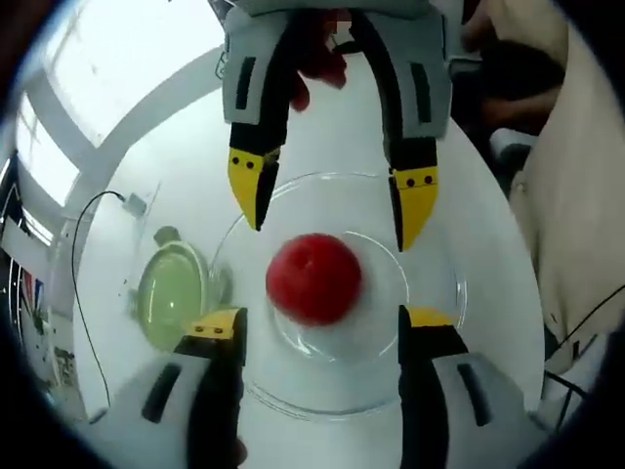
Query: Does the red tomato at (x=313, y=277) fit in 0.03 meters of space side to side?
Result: No.
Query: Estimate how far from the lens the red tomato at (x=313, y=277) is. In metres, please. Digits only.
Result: 0.124
